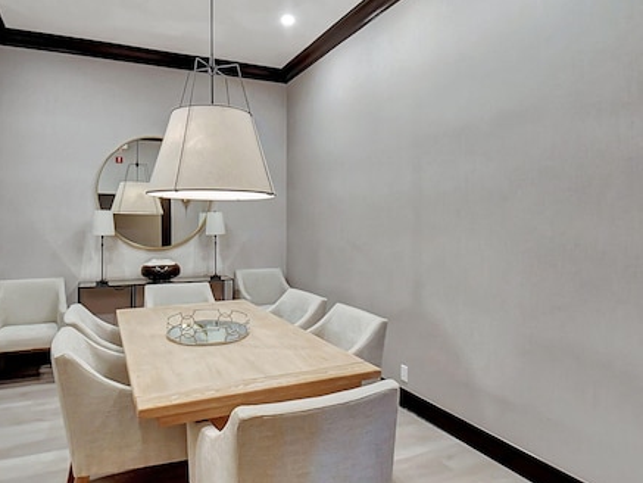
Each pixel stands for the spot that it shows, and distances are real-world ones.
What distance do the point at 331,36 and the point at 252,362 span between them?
3197 millimetres

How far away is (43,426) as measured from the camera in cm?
280

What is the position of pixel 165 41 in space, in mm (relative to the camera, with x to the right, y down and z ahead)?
(-1464, -1866, 4098)

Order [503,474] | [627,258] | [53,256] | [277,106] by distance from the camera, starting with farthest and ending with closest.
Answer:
[277,106], [53,256], [503,474], [627,258]

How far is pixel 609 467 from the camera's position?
6.90 feet

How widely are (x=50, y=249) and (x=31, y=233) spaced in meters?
0.22

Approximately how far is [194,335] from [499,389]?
1679 mm

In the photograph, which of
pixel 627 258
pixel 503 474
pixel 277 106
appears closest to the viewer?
pixel 627 258

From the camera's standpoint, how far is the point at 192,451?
1558mm

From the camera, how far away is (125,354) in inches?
77.6

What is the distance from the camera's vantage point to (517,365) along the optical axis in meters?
2.50

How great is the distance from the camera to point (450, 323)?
292 centimetres

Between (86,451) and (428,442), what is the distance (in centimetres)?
198

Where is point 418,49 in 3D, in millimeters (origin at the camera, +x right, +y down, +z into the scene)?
(644, -1300, 3130)

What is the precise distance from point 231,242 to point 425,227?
2.43 meters

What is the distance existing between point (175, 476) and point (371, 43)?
3264mm

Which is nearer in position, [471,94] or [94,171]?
[471,94]

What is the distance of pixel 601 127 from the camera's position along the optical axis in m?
2.11

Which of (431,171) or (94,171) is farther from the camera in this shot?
(94,171)

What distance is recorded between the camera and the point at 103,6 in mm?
3384

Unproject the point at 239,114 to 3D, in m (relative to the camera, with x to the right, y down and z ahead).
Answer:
(-0.40, -0.60, 2.12)

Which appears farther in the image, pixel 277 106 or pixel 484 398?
pixel 277 106

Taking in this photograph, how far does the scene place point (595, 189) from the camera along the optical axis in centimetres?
213
